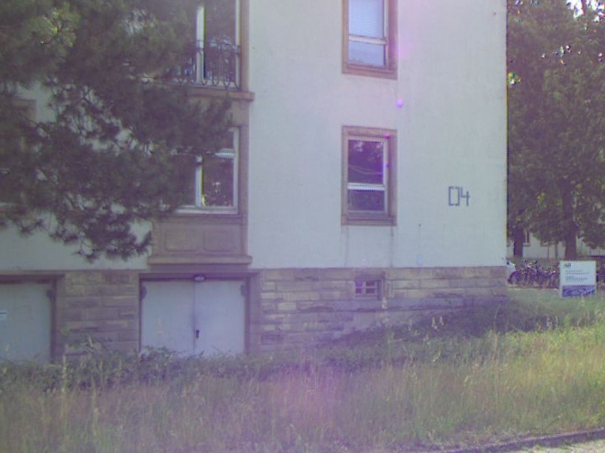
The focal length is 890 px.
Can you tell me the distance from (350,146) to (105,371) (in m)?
16.3

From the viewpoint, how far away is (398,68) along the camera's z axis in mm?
21645

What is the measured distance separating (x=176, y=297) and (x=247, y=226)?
7.06 feet

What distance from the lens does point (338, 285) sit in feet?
68.3

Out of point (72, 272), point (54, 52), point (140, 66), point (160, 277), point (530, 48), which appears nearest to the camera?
point (54, 52)

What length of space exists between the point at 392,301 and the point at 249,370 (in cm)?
1254

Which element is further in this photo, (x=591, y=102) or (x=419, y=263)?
(x=591, y=102)

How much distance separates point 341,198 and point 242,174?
8.27 feet

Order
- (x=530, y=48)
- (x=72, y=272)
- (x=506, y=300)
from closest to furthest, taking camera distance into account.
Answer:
1. (x=72, y=272)
2. (x=506, y=300)
3. (x=530, y=48)

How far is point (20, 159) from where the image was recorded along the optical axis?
10.5 metres

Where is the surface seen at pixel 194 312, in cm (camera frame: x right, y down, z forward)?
(-234, 182, 1967)

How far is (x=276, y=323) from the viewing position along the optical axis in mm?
20093

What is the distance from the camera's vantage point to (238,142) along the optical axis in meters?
19.8

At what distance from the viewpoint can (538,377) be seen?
26.5 feet

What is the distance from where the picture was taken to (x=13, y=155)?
1067 centimetres

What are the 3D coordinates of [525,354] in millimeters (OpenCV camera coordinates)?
(2611, 1439, 10178)

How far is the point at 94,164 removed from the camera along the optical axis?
428 inches

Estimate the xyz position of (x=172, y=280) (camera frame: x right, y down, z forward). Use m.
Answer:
(-2.77, 1.13, 19.45)

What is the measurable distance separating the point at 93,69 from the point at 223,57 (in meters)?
12.1

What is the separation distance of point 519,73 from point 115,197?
29.1 m

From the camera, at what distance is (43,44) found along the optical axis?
27.3 feet

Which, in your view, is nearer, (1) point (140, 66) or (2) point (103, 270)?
(1) point (140, 66)

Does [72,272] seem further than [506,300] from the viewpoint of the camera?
No
